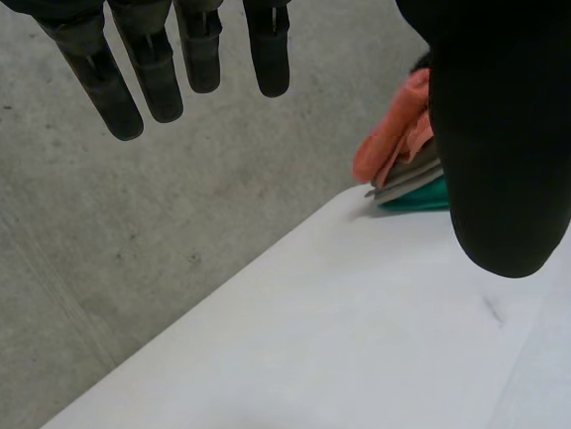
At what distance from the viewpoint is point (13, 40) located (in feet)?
1.88

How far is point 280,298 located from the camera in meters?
0.57

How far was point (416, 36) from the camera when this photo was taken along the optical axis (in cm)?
126.1

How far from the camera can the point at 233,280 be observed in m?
0.75

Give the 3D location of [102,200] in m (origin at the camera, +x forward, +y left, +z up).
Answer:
(0.631, 0.301, 0.024)

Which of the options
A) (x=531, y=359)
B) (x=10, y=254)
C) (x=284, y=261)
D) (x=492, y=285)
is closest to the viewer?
(x=531, y=359)

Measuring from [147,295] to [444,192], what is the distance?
508 mm

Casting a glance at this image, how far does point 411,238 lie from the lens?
0.56 meters

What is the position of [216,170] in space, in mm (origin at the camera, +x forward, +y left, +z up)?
(769, 136, 87)

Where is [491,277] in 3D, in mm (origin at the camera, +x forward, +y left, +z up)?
(398, -209, -64)

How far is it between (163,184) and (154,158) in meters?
0.05

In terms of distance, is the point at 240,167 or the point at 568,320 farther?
the point at 240,167

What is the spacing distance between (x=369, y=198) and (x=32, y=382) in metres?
0.67

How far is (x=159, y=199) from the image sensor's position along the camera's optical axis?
0.69 metres

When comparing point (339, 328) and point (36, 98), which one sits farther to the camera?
point (36, 98)

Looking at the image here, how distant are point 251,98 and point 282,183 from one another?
0.633ft

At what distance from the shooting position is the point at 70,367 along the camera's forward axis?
1.905 feet

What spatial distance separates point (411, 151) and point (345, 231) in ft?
0.61

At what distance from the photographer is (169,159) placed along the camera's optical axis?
70.8 centimetres

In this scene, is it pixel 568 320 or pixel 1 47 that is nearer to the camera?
pixel 568 320

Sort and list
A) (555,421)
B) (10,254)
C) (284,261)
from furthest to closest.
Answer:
(284,261)
(10,254)
(555,421)

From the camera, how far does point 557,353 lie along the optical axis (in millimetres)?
285

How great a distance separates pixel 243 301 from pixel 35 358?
1.036 ft
